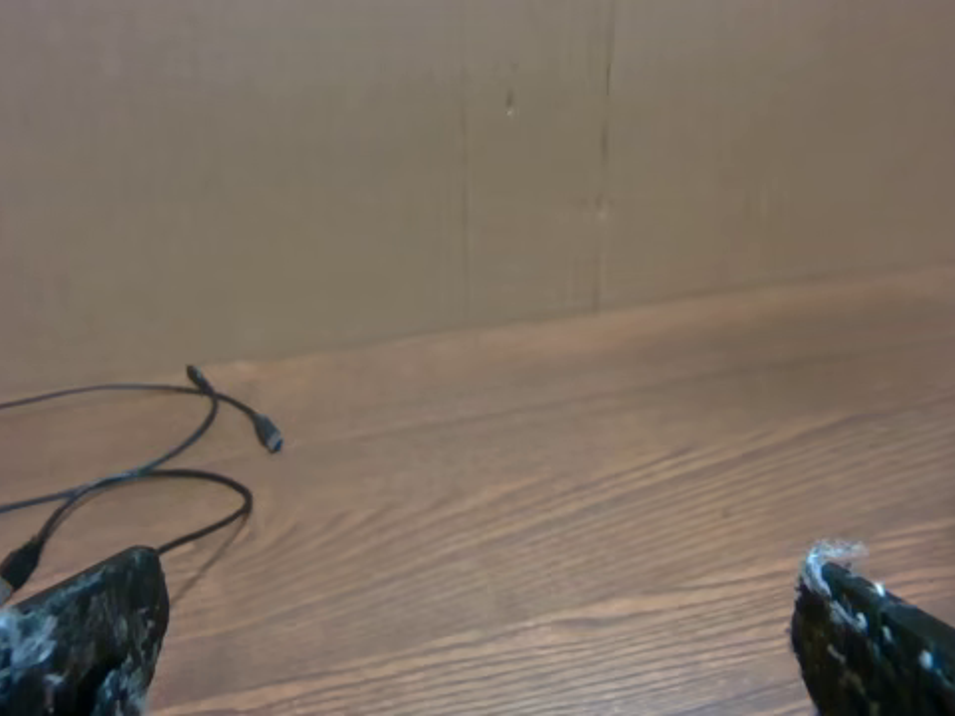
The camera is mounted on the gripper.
Distance from the end of the fingers to the small plug located at (x=16, y=567), please.
Options: 139.5 inches | 69.7 inches | 34.8 inches | 17.4 inches
=> 17.4 inches
